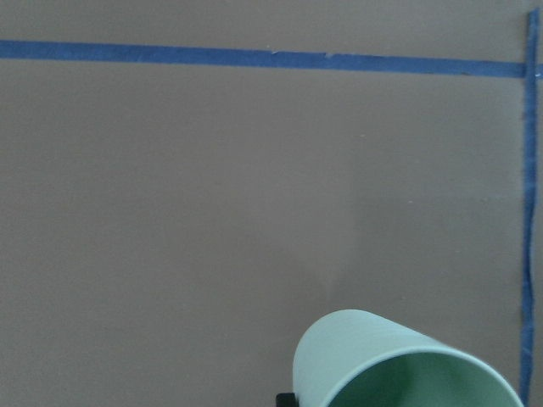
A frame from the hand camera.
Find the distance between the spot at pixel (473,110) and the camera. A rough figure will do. 26 centimeters
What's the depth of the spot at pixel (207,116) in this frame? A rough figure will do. 25 centimeters
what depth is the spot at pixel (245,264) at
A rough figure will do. 25 centimeters
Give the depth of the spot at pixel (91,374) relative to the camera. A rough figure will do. 24 centimeters
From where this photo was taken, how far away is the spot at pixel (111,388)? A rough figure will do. 24 centimeters
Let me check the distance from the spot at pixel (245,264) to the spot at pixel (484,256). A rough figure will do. 16 centimeters
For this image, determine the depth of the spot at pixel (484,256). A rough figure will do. 26 centimeters
